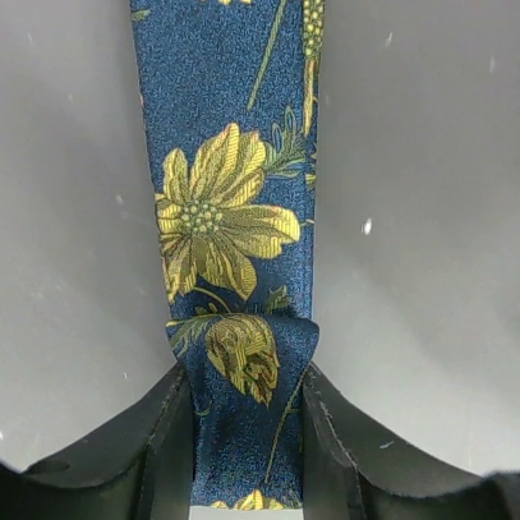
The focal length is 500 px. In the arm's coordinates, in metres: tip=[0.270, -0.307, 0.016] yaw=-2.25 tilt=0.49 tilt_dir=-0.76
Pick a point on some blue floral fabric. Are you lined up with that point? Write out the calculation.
Blue floral fabric: pixel (229, 67)
Where the gripper would land: (246, 371)
Offset right in the image ~ -0.004 m
Offset up in the image ~ 0.082 m
Image right, in the arm's axes = (cos(yaw), sin(yaw)) = (cos(-2.25), sin(-2.25)) = (-0.628, -0.778)
Image up, in the arm's axes = (-sin(yaw), cos(yaw)) = (0.778, -0.628)
Move = offset right * image right + offset up * image up = -0.004 * (-0.628, -0.778) + 0.082 * (0.778, -0.628) = (0.066, -0.048) m
Goal = tip + move = (0.270, -0.307) + (0.066, -0.048) = (0.336, -0.355) m
Length of the move = sqrt(0.066**2 + (-0.048)**2) = 0.082 m
Lined up (within 0.02 m)? 0.082 >= 0.02, so no
